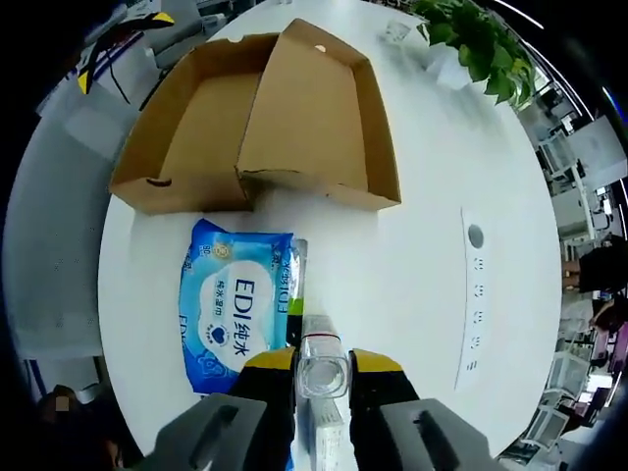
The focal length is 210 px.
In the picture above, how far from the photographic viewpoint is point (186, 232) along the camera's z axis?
20.8 cm

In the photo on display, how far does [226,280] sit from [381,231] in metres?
0.18

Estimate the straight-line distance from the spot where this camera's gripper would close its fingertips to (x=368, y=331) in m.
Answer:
0.11

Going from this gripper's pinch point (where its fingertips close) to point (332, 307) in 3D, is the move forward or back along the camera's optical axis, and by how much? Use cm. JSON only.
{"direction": "forward", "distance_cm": 9.5}

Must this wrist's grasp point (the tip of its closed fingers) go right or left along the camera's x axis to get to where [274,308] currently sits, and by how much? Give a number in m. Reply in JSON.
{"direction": "left", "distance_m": 0.055}

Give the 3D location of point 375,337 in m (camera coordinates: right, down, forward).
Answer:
(0.061, 0.099, 0.225)

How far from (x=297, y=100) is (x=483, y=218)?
342mm

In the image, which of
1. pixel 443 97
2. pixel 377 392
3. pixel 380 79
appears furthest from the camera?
pixel 443 97

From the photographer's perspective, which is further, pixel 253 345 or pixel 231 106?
pixel 231 106

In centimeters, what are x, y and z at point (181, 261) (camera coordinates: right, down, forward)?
(-16.7, 1.0, 20.2)

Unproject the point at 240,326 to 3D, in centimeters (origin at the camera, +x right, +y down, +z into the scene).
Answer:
(-7.6, 6.8, 17.3)

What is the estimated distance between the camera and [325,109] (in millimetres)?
213

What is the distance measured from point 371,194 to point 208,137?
0.23 meters

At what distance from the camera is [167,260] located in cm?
19.9

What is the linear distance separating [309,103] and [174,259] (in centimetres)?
24.3

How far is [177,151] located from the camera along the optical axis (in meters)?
0.21

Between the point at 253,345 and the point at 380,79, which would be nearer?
the point at 253,345

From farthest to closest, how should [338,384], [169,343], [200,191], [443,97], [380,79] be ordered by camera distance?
[443,97]
[380,79]
[169,343]
[200,191]
[338,384]

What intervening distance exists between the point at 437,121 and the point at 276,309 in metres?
0.43

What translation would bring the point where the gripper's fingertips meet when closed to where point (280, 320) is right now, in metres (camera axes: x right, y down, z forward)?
(-0.050, 0.006, 0.051)

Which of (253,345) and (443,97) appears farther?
(443,97)

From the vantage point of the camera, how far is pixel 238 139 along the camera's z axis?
23.0 centimetres

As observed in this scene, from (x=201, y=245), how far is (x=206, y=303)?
5.6cm

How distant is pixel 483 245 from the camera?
0.896ft

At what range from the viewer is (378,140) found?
0.23 meters

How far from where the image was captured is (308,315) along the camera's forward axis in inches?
8.53

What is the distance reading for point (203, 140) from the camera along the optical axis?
22.3 cm
